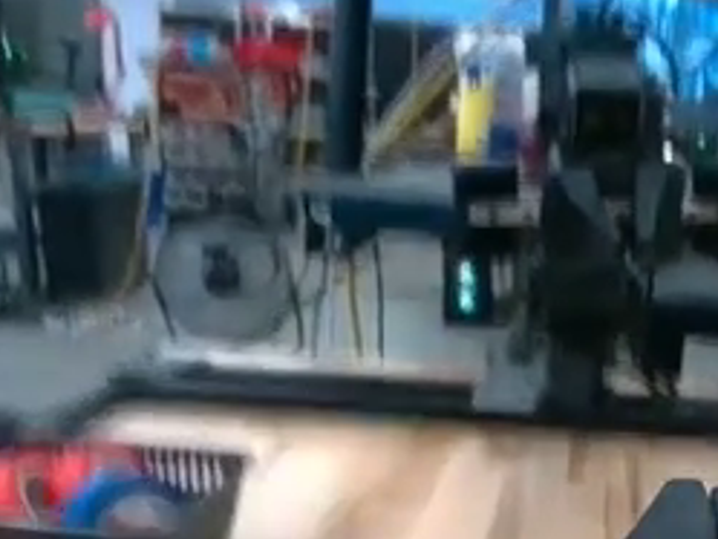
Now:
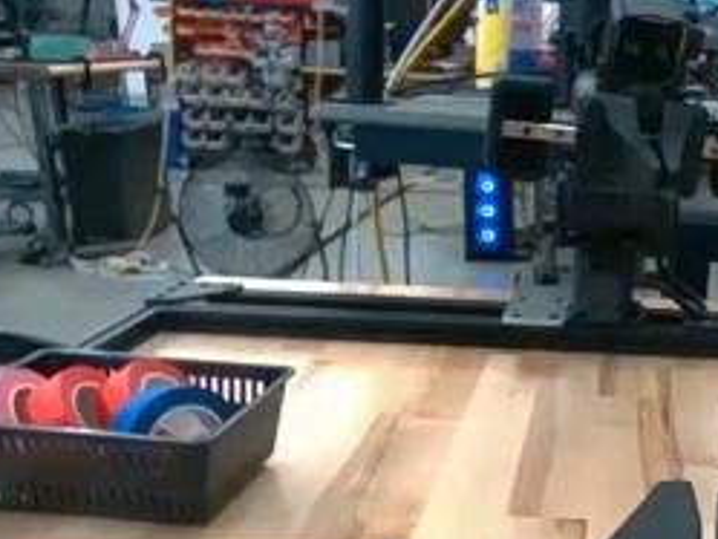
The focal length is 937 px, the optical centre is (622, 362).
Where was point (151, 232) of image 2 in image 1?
[126, 289]
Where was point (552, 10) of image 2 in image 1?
[532, 84]
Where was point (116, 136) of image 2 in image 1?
[96, 196]
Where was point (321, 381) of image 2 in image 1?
[282, 466]
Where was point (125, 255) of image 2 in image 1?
[98, 312]
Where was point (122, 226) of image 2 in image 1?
[97, 283]
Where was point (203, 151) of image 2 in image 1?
[183, 211]
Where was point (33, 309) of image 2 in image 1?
out of view
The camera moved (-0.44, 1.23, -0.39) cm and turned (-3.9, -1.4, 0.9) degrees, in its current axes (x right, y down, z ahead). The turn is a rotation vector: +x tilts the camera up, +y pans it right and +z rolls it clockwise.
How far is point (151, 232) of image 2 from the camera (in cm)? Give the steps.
Same point in image 1: (126, 289)
Lens distortion: small
Without the rotation = (126, 289) rotated by (3.9, 1.4, -0.9) degrees = (150, 233)
Disparity in x = 150 - 151 = -1 px, too small to triangulate
Depth ≈ 334.1 cm
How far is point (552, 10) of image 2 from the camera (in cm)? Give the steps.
Same point in image 1: (532, 84)
Lens distortion: small
Without the rotation = (532, 84) rotated by (3.9, 1.4, -0.9) degrees = (548, 15)
Disparity in y = 15 - 10 = 5 px, too small to triangulate
Depth ≈ 56.2 cm
